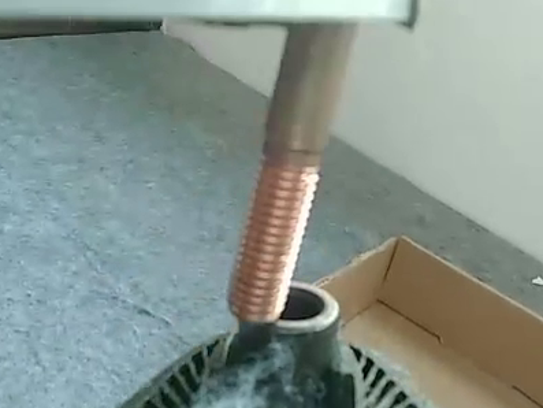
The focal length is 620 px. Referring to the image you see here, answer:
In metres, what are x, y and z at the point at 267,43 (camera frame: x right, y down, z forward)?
(-0.004, -0.171, 0.670)

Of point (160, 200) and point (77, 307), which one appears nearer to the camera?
point (77, 307)

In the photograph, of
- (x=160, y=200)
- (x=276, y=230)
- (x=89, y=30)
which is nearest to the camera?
(x=276, y=230)

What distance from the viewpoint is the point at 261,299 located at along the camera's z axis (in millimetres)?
106

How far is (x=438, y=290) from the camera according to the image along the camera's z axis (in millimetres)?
369

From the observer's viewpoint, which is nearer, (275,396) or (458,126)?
(275,396)

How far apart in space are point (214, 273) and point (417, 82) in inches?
10.17

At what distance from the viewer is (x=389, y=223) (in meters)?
0.499

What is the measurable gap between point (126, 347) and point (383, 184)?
0.982 feet

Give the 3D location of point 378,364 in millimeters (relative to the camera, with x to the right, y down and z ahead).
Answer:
(20, 30, 113)

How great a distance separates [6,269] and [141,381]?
0.118 meters

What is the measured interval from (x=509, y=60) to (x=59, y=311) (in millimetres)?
366

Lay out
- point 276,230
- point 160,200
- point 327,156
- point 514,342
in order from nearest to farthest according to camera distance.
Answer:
point 276,230 < point 514,342 < point 160,200 < point 327,156

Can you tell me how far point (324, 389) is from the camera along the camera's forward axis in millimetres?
111

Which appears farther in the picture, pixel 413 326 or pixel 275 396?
pixel 413 326

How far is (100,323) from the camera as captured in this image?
34.9 cm

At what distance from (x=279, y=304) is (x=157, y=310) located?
0.897ft

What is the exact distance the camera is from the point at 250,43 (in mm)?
688

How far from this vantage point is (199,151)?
552 mm

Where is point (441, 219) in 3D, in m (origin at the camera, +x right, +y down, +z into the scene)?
(0.145, 0.013, 0.516)

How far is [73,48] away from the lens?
70.4cm

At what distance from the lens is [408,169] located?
563 millimetres

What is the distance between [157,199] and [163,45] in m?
0.355
